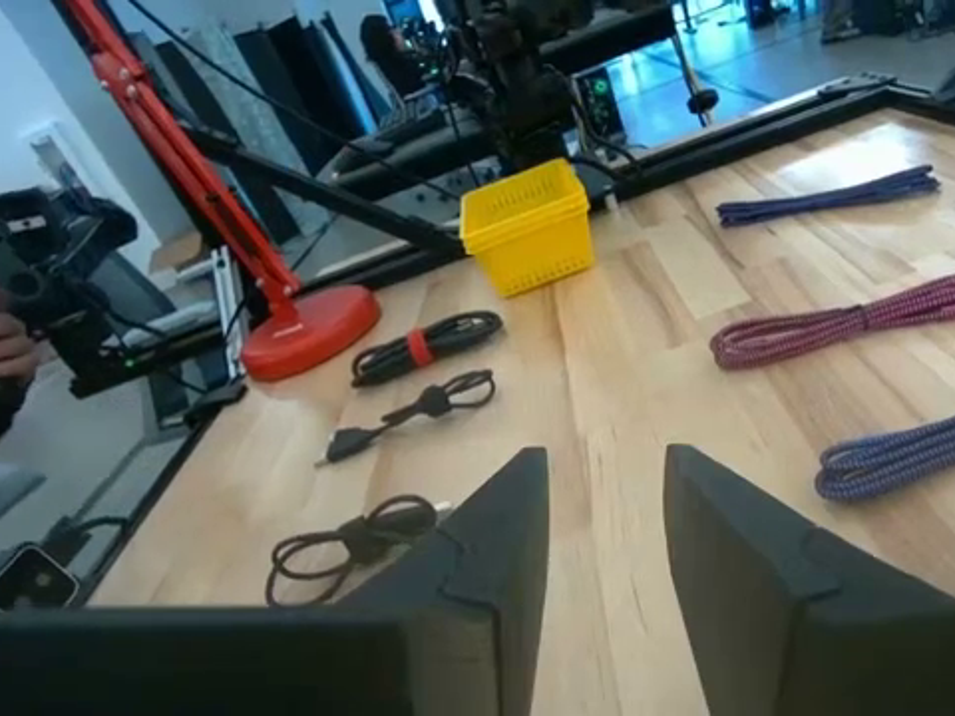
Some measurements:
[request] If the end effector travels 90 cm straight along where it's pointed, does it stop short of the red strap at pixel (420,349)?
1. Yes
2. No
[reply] 2
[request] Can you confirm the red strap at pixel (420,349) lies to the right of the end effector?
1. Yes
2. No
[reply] 2
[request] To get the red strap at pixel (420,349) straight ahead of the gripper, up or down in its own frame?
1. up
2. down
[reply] 2
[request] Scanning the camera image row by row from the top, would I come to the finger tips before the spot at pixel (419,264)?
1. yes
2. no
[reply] 2
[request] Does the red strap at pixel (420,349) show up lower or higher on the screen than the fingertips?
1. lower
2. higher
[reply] 2
